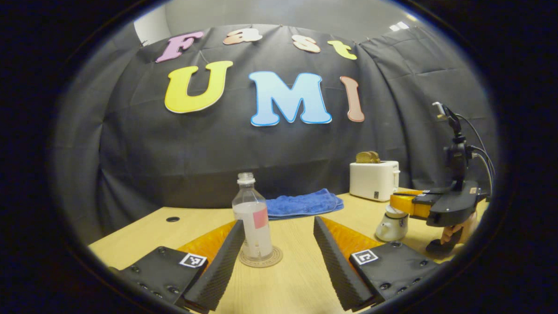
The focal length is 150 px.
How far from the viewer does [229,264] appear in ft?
0.255

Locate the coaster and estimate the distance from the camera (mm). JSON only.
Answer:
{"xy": [273, 259], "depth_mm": 250}

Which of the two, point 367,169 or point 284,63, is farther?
point 284,63

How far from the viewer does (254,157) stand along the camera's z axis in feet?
1.994

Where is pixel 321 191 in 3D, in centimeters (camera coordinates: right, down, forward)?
(19.0, 17.8, 63.2)

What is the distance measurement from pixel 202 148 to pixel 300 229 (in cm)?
50.6

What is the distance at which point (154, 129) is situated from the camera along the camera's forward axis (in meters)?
0.507

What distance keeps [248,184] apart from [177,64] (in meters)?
0.877

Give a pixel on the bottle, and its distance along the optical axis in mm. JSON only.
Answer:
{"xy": [253, 223], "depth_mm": 236}

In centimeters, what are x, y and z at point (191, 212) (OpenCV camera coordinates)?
(-38.4, 27.7, 53.1)

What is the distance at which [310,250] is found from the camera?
0.902ft

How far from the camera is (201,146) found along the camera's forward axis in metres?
0.564

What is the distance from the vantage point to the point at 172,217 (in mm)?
447

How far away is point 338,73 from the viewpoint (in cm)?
72.4

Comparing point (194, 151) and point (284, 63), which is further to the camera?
point (284, 63)

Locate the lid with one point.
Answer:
(396, 212)

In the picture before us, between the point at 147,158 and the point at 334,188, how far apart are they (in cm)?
91.9

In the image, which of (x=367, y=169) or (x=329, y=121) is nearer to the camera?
(x=367, y=169)

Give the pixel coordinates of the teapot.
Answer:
(390, 230)

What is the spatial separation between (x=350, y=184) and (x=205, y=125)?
2.410ft

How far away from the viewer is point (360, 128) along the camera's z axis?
730mm
